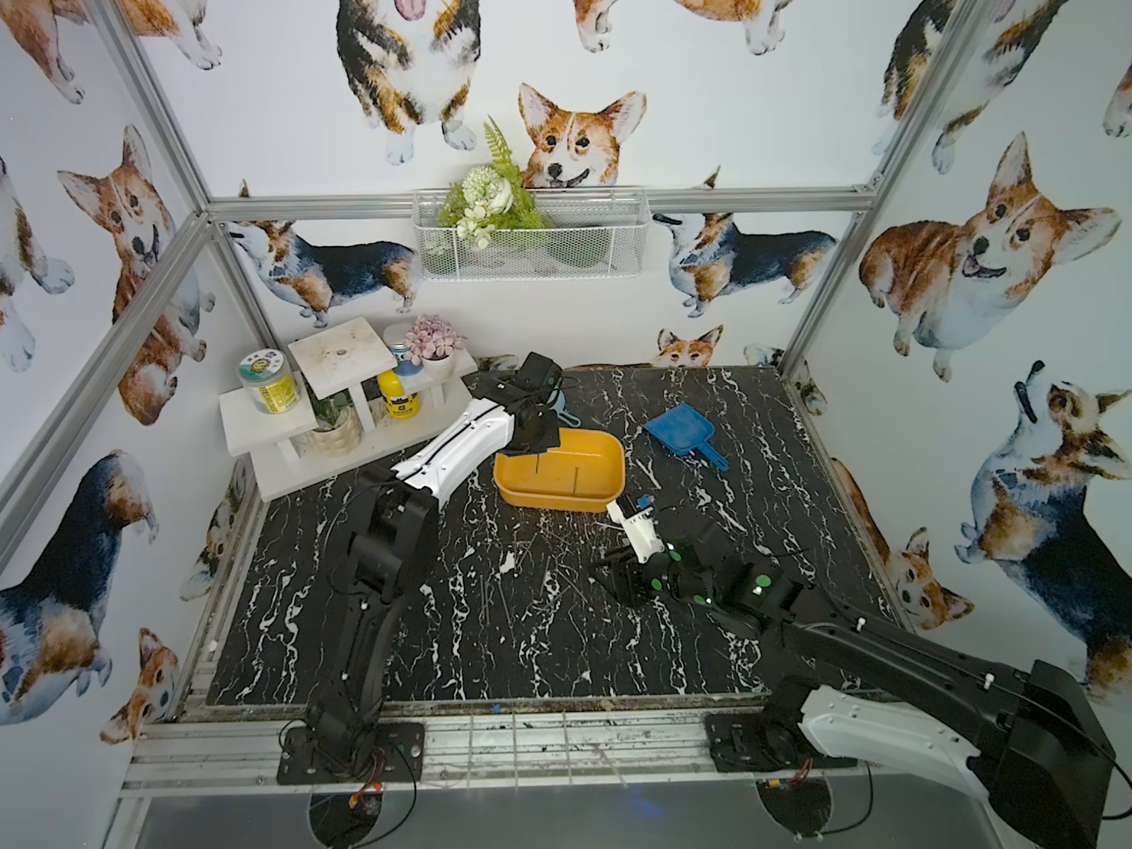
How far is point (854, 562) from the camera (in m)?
0.94
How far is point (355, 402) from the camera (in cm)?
104.9
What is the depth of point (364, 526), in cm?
57.7
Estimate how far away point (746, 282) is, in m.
1.11
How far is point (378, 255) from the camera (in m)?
1.03
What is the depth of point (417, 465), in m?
0.59
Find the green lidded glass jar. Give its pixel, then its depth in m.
(274, 390), 0.915 m
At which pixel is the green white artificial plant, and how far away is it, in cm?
(488, 198), 80.1 cm
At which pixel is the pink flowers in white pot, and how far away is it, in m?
(431, 343), 0.929 m
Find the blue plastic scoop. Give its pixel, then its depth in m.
(682, 429), 1.134 m
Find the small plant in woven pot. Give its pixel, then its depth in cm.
(337, 434), 102.3 cm
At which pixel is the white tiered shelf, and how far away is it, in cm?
(347, 409), 105.3 cm
